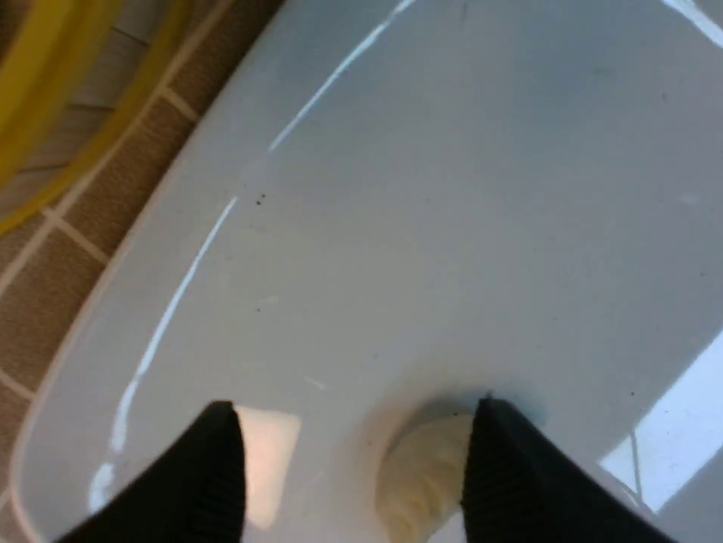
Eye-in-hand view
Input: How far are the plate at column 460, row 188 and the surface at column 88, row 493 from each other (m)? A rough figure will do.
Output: It comes to 0.13m.
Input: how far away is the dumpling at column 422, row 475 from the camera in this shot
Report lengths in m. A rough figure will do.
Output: Its depth is about 0.19m.
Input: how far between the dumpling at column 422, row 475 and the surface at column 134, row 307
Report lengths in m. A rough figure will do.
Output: The distance is about 0.09m.
